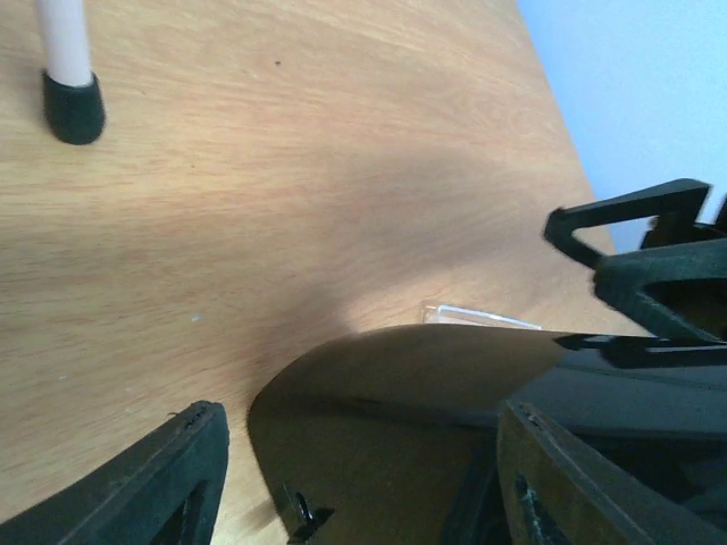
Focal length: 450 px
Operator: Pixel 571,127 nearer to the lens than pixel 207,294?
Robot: no
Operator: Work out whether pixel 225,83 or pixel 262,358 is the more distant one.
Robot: pixel 225,83
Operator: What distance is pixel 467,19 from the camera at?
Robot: approx. 20.5 inches
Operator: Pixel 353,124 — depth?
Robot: approx. 12.0 inches
